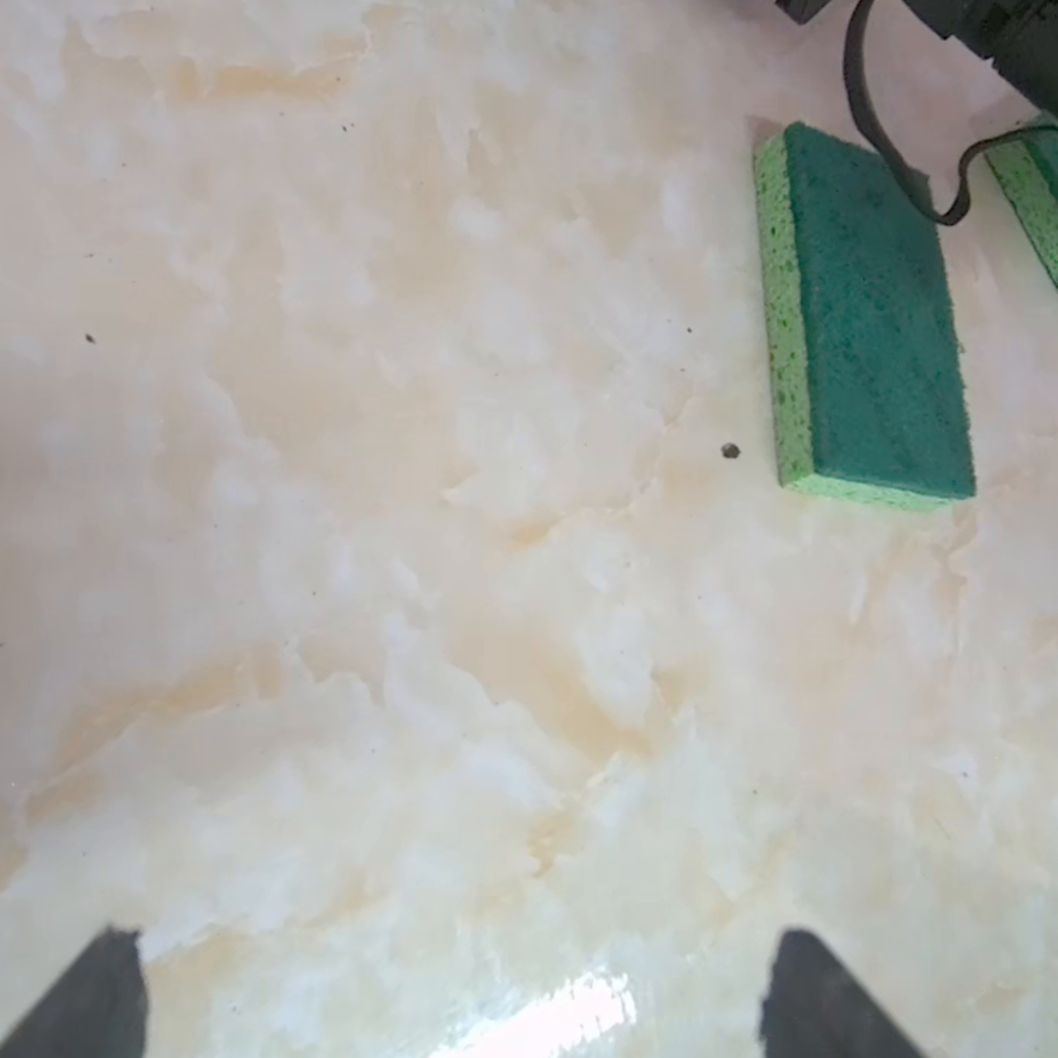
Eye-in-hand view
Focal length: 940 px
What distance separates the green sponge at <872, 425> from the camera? 30.1 centimeters from the camera.
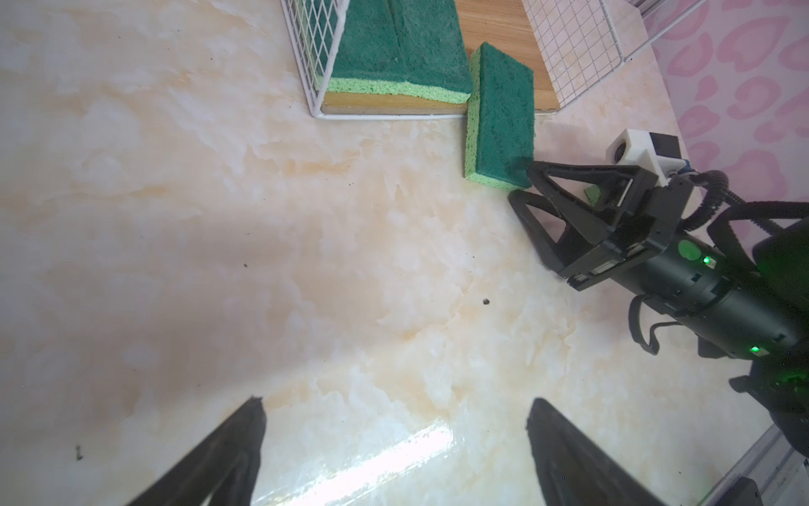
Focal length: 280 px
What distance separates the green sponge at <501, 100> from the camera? 26.8 centimeters from the camera.
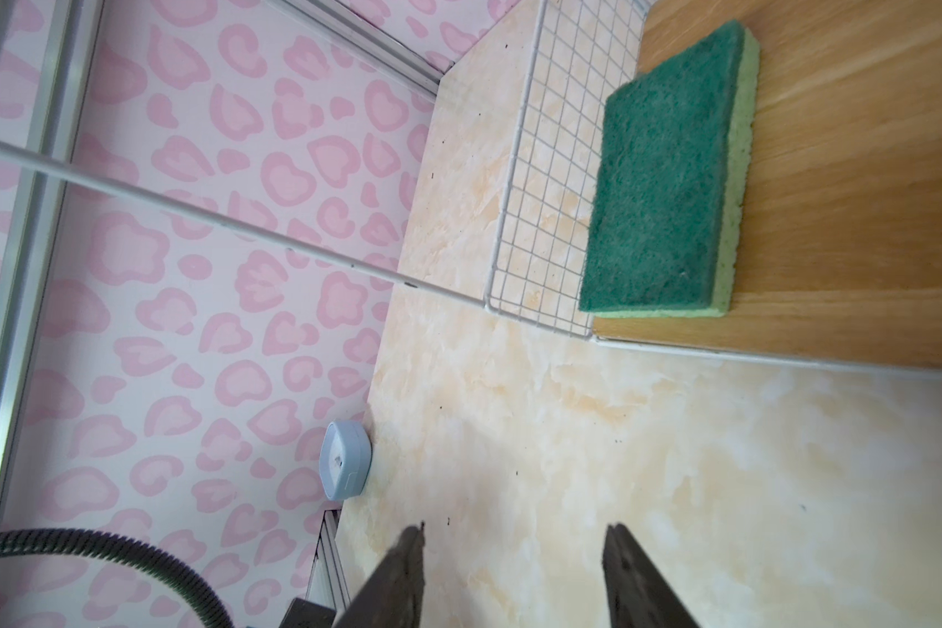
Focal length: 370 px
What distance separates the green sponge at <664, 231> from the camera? 16.4 centimeters from the camera.
